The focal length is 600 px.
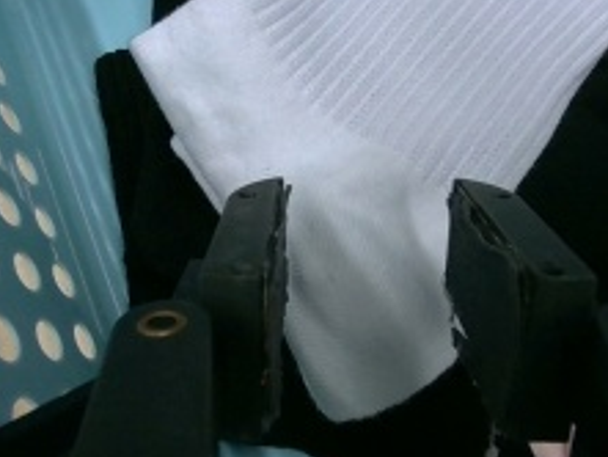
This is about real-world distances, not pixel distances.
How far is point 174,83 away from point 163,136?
0.082ft

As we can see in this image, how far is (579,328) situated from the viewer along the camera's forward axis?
70mm

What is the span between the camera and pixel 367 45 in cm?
12.3

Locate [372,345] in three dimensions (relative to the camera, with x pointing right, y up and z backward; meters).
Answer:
(0.013, -0.022, -0.112)

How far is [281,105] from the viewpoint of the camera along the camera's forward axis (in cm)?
12.1

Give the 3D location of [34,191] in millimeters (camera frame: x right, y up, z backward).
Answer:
(-65, 9, -146)

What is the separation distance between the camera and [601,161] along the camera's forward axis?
0.406 feet

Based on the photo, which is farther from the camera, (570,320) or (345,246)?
(345,246)

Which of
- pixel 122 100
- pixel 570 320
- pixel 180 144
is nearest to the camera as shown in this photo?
pixel 570 320

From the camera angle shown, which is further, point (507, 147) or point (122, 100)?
point (122, 100)

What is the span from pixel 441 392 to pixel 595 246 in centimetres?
4.4

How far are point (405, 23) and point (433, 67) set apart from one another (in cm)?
1.2

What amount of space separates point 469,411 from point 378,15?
87 millimetres

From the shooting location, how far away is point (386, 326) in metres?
0.112

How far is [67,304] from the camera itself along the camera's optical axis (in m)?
0.138

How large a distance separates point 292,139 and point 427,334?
0.046 m

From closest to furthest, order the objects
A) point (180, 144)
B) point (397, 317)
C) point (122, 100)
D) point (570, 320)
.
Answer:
1. point (570, 320)
2. point (397, 317)
3. point (180, 144)
4. point (122, 100)

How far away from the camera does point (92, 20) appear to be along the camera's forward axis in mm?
177

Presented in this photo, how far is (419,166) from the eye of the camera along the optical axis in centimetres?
11.8

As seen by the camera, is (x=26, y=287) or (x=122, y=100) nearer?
(x=26, y=287)

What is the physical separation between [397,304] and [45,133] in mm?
110

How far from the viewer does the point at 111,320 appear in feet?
0.502

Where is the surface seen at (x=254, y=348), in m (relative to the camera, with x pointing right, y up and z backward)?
(-0.006, -0.014, -0.074)
